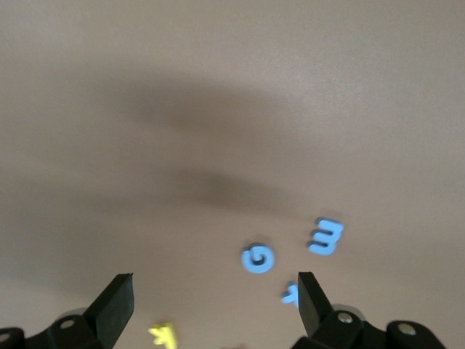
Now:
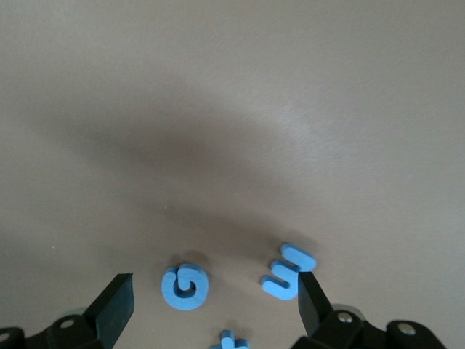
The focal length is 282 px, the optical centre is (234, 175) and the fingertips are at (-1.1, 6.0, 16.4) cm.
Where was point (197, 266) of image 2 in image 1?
[264, 244]
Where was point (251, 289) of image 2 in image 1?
[301, 251]
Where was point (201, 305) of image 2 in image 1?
[272, 267]
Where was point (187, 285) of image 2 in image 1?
[259, 257]
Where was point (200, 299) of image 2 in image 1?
[270, 264]
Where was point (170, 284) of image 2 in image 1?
[246, 258]
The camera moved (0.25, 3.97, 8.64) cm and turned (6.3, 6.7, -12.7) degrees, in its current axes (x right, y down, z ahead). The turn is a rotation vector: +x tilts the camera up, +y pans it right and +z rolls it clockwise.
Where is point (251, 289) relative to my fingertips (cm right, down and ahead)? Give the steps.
In image 1: (301, 251)
Lens distortion: small
Without the rotation = (301, 251) rotated by (-6.3, -6.7, 12.7) degrees = (247, 293)
Parallax in x = 247 − 251 = -4 px, too small to triangulate
Depth ≈ 19.8 cm
Right of the camera = (x − centre x) × depth ÷ focal length = (251 − 234) × 19.8 ÷ 282 = 1.2 cm
Down from the camera = (y − centre y) × depth ÷ focal length = (289 − 175) × 19.8 ÷ 282 = 8.0 cm
Offset = (right, down, depth) − fingertips = (1.2, 8.0, 19.8) − (-1.1, 6.0, 16.4) = (2.3, 2.0, 3.4) cm
If I closed now, would that point be between the fingertips? no
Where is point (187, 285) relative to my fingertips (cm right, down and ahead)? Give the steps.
In image 1: (259, 257)
Lens distortion: small
Without the rotation = (259, 257) rotated by (-6.3, -6.7, 12.7) degrees = (204, 292)
Parallax in x = 204 − 187 = 17 px
Pixels from centre = 204 − 234 = -30 px
Depth = (focal length × move right − pixels from centre × move ahead) ÷ parallax = (282 × 0.25 − (-30) × 8.64) ÷ 17 = (70.5 − (-259.2)) ÷ 17 = 329.7 ÷ 17 = 19.4 cm
Right of the camera = (x − centre x) × depth ÷ focal length = (187 − 234) × 19.4 ÷ 282 = -3.2 cm
Down from the camera = (y − centre y) × depth ÷ focal length = (285 − 175) × 19.4 ÷ 282 = 7.6 cm
Offset = (right, down, depth) − fingertips = (-3.2, 7.6, 19.4) − (-1.1, 6.0, 16.4) = (-2.1, 1.6, 3.0) cm
If I closed now, would that point be between the fingertips? no
